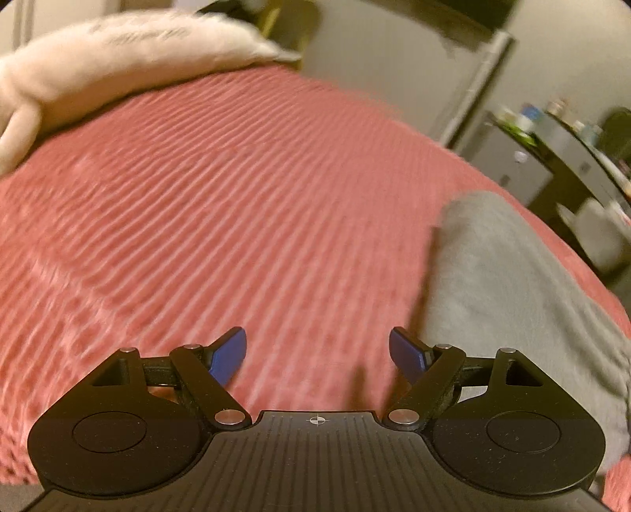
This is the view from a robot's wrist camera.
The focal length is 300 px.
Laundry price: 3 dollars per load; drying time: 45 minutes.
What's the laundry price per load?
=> 3 dollars per load
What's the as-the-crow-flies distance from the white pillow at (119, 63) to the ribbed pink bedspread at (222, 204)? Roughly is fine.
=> roughly 247 millimeters
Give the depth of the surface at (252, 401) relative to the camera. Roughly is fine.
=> roughly 150 millimeters
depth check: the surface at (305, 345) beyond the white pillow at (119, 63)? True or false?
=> false
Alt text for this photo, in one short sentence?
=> A robot gripper is held over a bed with a ribbed coral cover and a grey cloth.
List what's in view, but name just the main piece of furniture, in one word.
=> Bed
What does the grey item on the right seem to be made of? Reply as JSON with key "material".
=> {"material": "fabric"}
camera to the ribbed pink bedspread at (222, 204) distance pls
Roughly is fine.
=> roughly 238 millimeters
